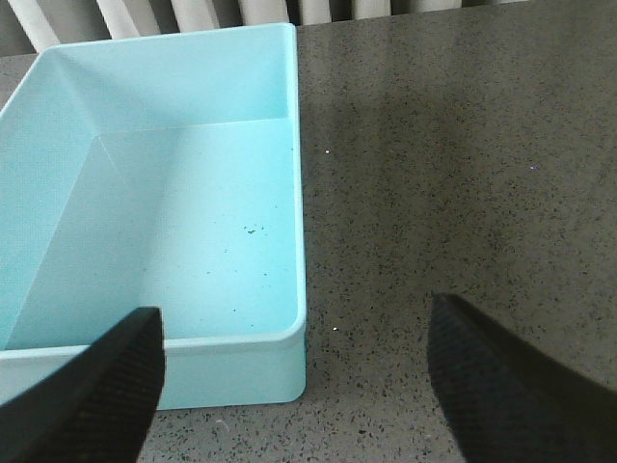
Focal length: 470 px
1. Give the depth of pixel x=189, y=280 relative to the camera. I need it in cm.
about 37.4 cm
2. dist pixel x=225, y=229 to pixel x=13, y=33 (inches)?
about 19.5 in
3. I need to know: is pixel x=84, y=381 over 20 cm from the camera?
no
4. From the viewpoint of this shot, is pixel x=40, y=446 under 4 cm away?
no
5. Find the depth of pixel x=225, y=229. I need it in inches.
about 16.0 in
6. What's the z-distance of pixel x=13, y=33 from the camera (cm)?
about 65.8 cm
